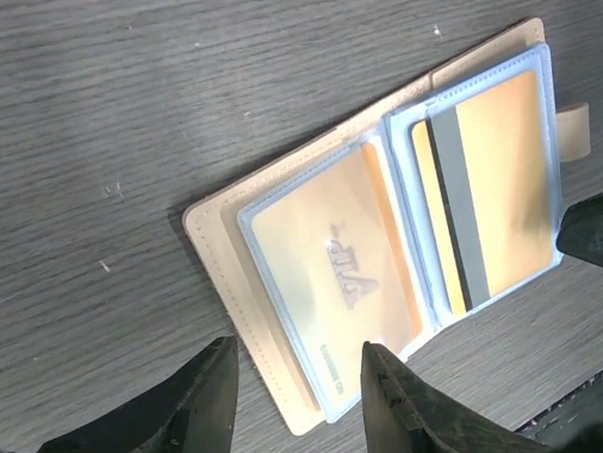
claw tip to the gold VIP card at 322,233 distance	5 cm
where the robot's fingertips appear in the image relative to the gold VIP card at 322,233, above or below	below
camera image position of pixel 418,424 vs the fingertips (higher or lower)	lower
